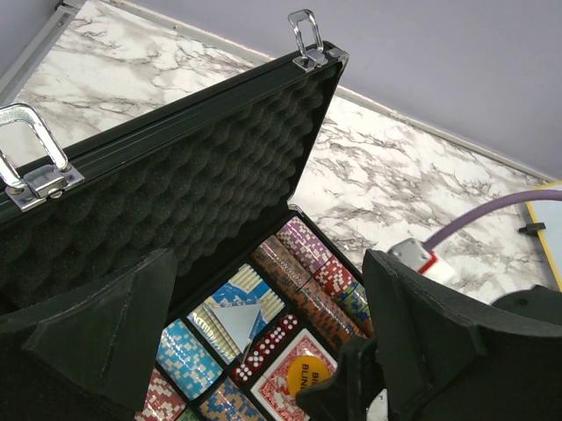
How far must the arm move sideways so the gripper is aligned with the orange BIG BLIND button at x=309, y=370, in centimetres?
3.4 centimetres to the right
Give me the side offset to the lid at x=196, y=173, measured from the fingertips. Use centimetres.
5.7 centimetres to the left
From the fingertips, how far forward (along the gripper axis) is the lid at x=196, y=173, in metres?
~0.104 metres
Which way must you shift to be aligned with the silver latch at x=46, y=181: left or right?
left
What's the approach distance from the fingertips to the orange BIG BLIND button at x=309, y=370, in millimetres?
~25 millimetres
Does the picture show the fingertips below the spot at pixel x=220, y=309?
no
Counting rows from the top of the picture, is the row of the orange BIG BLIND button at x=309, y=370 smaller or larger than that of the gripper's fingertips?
larger
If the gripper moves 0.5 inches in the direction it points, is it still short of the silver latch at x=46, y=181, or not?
yes
